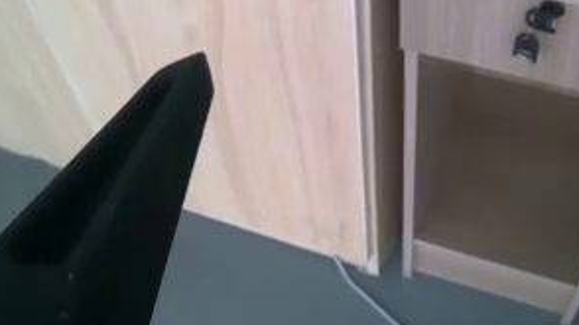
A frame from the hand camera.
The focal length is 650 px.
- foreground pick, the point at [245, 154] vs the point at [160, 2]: point at [160, 2]
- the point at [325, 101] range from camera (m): 0.771
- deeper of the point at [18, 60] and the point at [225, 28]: point at [18, 60]
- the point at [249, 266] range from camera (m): 1.152
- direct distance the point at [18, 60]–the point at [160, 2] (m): 0.332
